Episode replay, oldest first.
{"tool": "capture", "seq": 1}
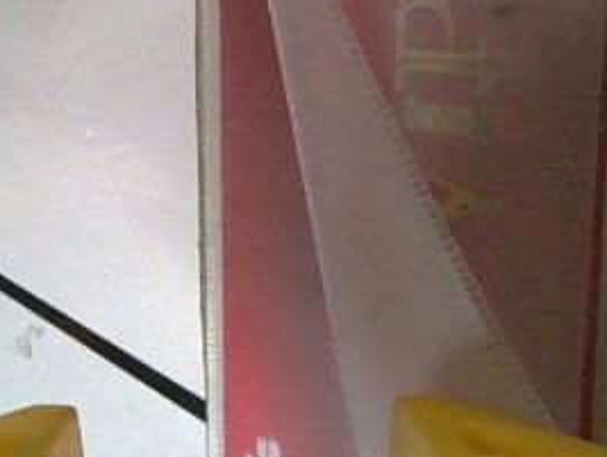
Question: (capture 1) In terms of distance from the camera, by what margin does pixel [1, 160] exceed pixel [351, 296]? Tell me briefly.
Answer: Estimated 6.8 cm.

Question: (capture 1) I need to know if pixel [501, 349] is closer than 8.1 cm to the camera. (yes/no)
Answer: no

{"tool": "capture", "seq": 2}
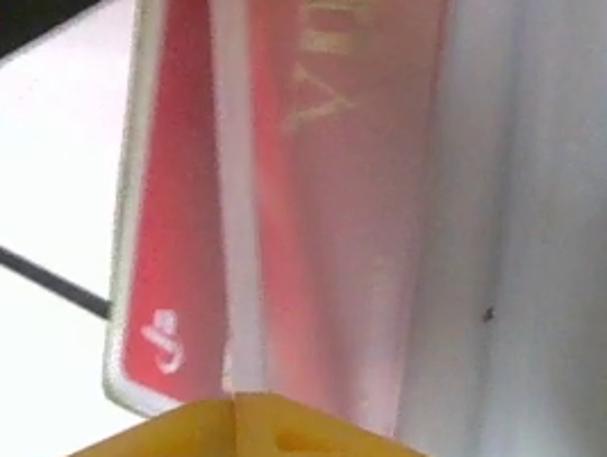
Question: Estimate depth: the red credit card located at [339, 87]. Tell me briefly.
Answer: I'd say 13.6 cm.

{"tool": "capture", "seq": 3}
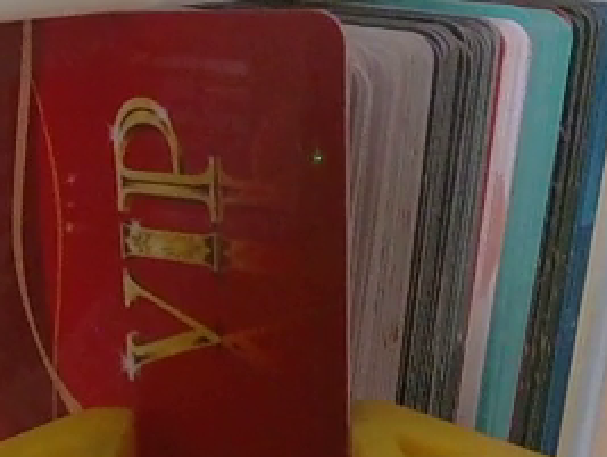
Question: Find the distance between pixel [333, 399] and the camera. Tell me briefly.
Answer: Pixel [333, 399] sits about 8.6 cm away.

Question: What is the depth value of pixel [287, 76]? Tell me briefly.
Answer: It's about 7.7 cm away.

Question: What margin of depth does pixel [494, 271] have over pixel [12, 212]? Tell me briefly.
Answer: That's about 2.1 cm.

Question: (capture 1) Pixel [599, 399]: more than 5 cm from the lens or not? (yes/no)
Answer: yes

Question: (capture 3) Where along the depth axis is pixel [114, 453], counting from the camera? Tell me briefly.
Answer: Around 8.3 cm.

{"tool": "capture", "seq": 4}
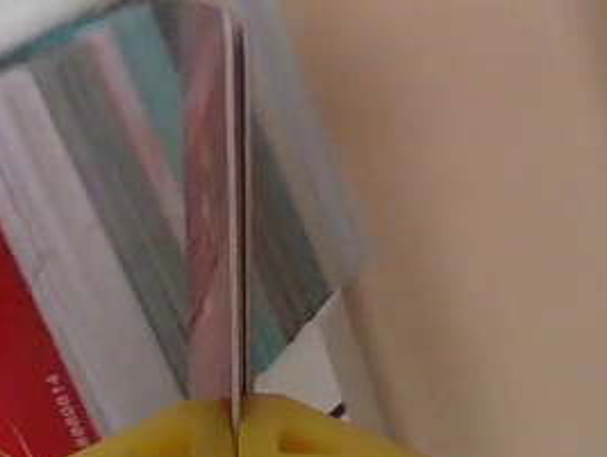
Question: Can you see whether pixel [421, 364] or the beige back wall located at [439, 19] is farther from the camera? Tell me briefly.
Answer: It would be pixel [421, 364].

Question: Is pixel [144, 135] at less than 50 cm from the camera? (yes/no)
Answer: yes

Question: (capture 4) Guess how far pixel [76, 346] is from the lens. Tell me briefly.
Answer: I'd estimate 16.6 cm.

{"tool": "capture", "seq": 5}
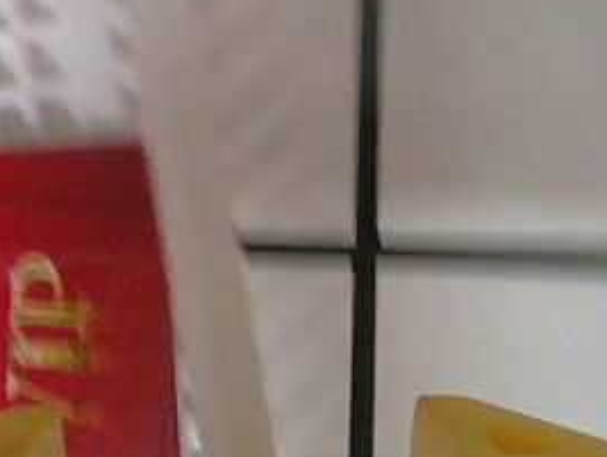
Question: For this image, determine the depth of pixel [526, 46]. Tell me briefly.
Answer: It's about 14.6 cm away.

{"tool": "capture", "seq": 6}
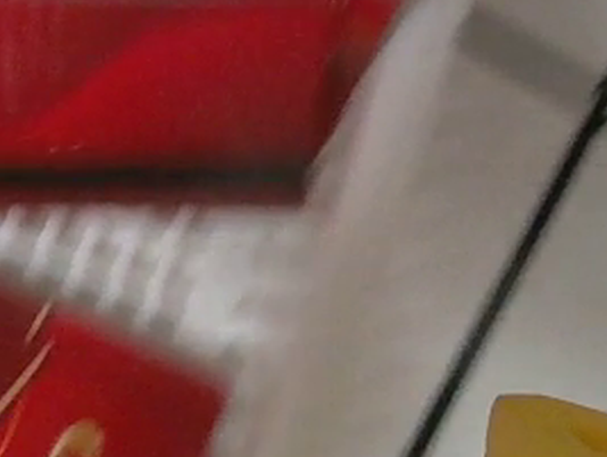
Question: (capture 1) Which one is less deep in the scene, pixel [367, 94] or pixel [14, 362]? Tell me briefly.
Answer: Pixel [367, 94] is in front.

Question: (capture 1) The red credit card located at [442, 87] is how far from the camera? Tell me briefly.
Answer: The red credit card located at [442, 87] sits about 10.1 cm away.

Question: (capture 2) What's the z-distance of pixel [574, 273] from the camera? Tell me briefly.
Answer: 12.7 cm or so.

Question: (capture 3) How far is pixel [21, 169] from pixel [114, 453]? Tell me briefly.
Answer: Best guess: 3.3 cm.

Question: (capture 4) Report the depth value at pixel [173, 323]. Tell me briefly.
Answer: Depth: 18.3 cm.

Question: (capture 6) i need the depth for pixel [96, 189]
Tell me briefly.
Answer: Estimated at 15.5 cm.

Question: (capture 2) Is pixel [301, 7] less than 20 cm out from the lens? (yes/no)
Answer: yes

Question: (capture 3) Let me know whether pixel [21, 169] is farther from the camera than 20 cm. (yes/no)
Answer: no

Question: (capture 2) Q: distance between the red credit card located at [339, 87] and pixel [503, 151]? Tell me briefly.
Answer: Estimated: 2.6 cm.

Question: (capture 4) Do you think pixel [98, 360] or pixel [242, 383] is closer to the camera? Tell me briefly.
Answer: It's pixel [242, 383].

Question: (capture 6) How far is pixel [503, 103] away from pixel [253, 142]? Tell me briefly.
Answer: Estimated: 5.6 cm.

